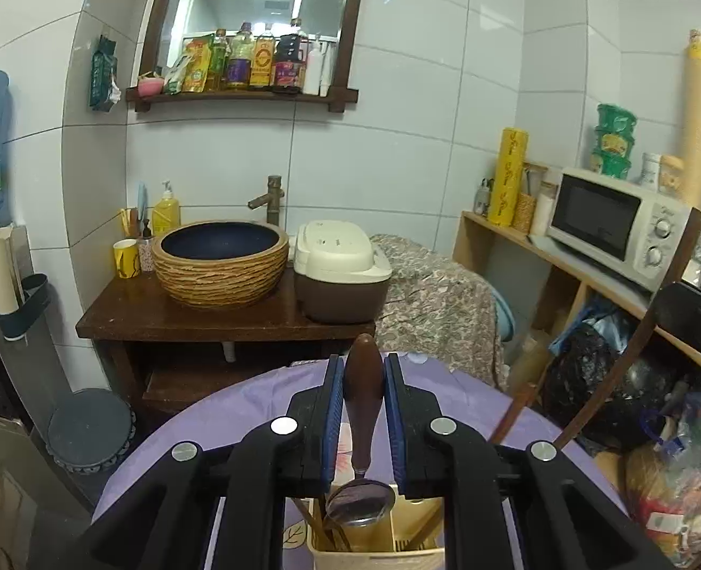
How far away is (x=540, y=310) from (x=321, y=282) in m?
0.84

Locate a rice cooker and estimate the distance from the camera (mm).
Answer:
(336, 270), 693 mm

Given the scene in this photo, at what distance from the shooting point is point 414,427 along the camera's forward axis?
8.0cm

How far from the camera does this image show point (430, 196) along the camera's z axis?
120.3cm

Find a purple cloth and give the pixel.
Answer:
[236,403]

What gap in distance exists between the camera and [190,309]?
0.76 meters

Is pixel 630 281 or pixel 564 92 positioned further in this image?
pixel 564 92

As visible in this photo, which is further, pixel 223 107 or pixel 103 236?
pixel 223 107

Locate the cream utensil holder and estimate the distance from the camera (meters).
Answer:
(373, 562), 0.200 meters

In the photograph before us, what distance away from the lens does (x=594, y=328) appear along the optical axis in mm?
651

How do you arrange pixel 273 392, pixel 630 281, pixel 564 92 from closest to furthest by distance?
pixel 273 392 < pixel 630 281 < pixel 564 92

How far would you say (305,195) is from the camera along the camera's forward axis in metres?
1.09

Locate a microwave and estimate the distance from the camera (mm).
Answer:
(614,220), 666 mm

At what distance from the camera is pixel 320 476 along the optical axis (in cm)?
6.8

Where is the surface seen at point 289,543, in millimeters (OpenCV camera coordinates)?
(-77, 310, 299)

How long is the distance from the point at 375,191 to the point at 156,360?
96.1 centimetres

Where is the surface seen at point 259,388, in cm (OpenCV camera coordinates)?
(-15.5, 17.5, 52.4)

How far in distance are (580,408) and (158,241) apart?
1.17 metres

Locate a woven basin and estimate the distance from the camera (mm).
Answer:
(223, 265), 687 mm

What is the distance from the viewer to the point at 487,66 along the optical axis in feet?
3.30

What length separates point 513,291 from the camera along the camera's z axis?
3.988 ft

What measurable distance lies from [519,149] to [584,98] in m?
0.33
